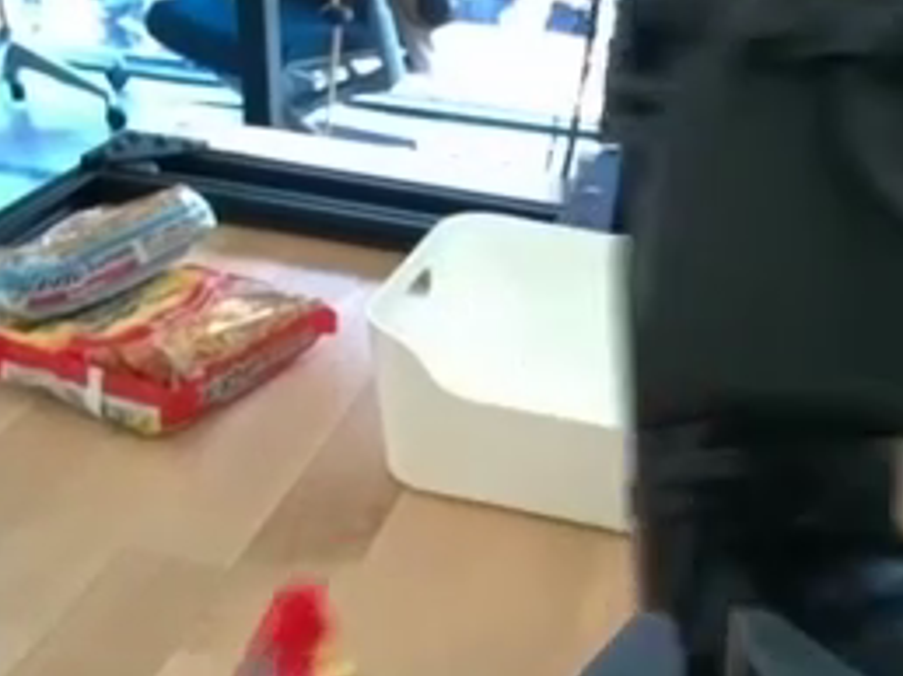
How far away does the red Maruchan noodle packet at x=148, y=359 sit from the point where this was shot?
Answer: Approx. 53 cm.
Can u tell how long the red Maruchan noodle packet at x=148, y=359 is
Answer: Approx. 14 cm.
